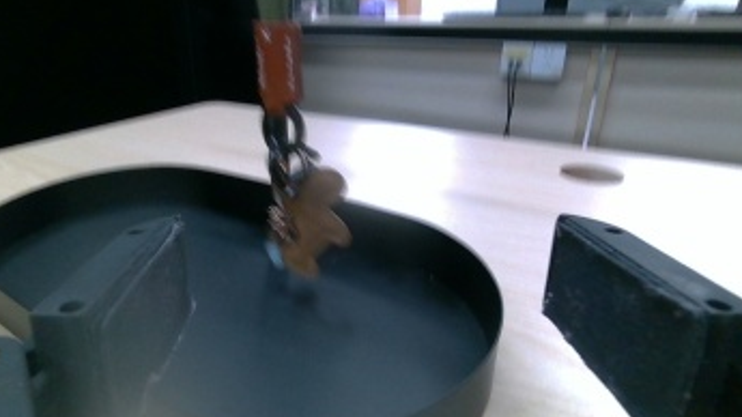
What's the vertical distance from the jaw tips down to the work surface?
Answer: The tips are 86 millimetres up.
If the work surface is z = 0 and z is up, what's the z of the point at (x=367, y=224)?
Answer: It's 24 millimetres up.
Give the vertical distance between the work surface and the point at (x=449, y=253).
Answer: Its height is 26 millimetres.
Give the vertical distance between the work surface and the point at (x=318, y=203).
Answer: It's 52 millimetres up.
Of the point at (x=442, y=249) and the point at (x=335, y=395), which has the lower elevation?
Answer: It's the point at (x=335, y=395).
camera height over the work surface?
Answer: The camera is at 137 millimetres.
